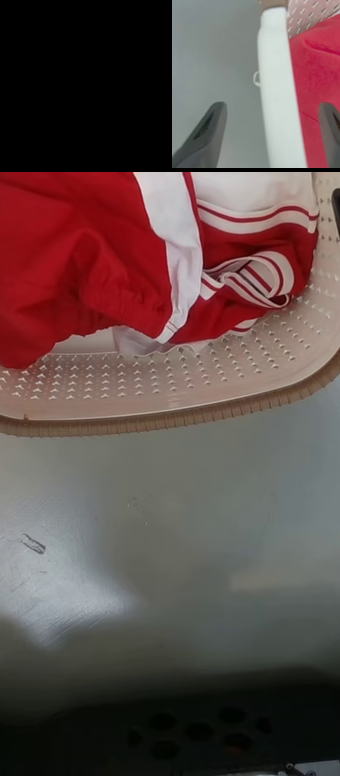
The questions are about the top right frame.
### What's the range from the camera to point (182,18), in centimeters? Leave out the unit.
23.6

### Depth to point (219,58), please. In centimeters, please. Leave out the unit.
23.4

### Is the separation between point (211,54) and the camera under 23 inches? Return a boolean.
True

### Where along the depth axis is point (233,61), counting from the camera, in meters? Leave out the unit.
0.234

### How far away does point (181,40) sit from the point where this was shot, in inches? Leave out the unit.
9.3

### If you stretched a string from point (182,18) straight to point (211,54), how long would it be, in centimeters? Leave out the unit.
4.6

